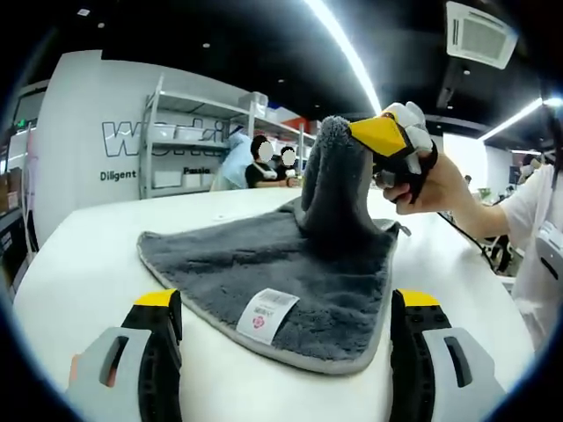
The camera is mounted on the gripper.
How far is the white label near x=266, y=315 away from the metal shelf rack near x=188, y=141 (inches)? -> Looks like 90.8 inches.
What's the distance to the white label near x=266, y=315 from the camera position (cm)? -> About 11.0 centimetres from the camera.
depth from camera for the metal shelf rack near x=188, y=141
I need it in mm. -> It's 1910 millimetres away.
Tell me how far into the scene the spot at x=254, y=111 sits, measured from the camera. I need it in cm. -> I'd say 260.1 centimetres.
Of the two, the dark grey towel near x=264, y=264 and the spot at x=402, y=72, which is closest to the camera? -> The dark grey towel near x=264, y=264 is in front.
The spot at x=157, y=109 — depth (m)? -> The spot at x=157, y=109 sits about 1.785 metres away.
